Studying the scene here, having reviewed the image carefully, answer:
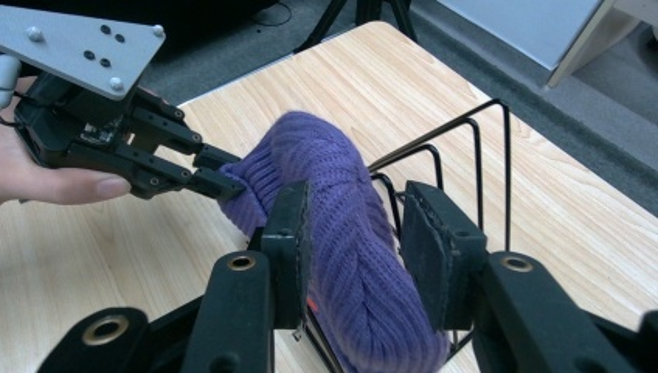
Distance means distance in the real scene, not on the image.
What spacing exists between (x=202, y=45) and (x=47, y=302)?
1.406 metres

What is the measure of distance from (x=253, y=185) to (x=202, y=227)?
4.80 inches

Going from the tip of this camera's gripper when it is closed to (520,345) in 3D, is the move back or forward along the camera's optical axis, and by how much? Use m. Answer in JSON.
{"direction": "back", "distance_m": 0.060}

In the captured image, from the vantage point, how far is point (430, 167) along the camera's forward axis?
38.5cm

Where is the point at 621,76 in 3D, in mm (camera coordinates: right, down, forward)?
(1161, -432, 1327)

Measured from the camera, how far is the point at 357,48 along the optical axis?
0.499 m

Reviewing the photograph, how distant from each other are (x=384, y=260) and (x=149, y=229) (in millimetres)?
283

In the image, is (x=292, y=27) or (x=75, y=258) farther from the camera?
(x=292, y=27)

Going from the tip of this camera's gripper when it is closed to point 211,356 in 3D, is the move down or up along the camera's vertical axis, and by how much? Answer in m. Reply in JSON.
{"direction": "down", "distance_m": 0.017}

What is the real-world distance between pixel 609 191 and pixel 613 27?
1268 mm

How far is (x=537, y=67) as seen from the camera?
1281mm

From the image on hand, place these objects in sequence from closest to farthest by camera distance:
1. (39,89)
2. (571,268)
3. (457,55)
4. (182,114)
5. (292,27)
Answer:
(39,89)
(182,114)
(571,268)
(457,55)
(292,27)

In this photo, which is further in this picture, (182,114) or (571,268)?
(571,268)

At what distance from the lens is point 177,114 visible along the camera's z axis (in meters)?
0.255

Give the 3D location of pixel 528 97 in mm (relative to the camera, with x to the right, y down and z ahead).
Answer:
(760, -338, 1273)

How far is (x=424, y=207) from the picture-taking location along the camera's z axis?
0.088 meters

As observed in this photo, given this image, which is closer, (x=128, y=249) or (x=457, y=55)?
(x=128, y=249)

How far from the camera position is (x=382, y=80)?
462 millimetres

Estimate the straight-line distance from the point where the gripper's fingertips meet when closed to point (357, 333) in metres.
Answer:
0.069

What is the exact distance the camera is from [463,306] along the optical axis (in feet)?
0.244

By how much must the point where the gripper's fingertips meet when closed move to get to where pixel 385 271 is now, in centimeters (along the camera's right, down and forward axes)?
(1.6, 3.1, 3.5)

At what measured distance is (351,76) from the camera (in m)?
0.466

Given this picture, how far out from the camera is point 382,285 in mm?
147

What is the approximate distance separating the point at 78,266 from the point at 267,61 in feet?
4.098

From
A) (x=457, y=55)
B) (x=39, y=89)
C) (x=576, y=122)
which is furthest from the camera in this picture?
(x=457, y=55)

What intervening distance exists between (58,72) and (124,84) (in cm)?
2.6

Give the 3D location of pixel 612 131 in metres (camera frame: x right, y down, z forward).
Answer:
(0.998, -0.193, 1.177)
